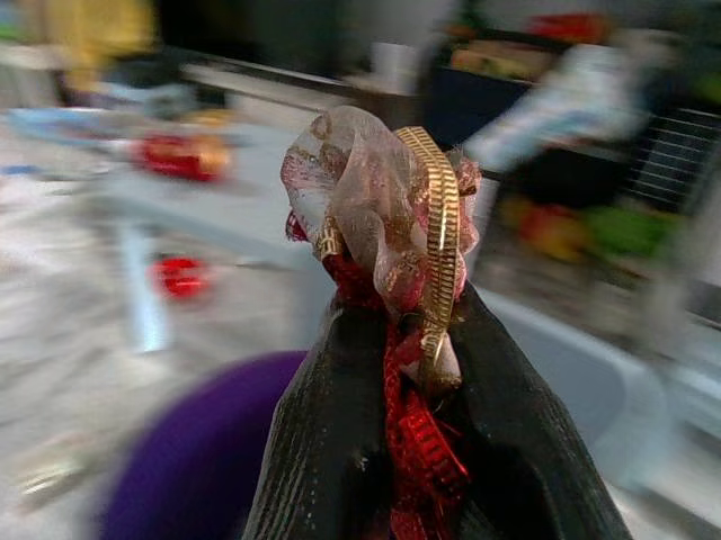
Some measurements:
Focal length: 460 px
3D dist point (334, 321) to point (474, 330) (centimeters): 2.1
point (331, 226) observed depth (centimeters): 8.2
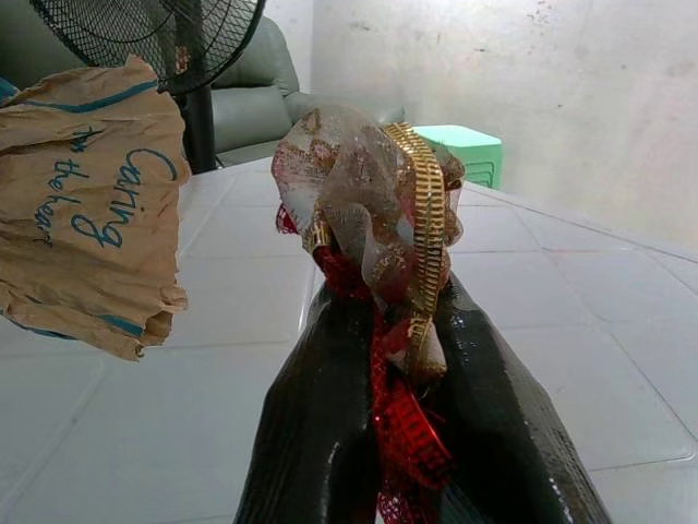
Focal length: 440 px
3D dist the ribbon at (375, 217) to point (155, 157) (centimeters): 13.2
the ribbon at (375, 217) observed depth (centimeters): 6.9
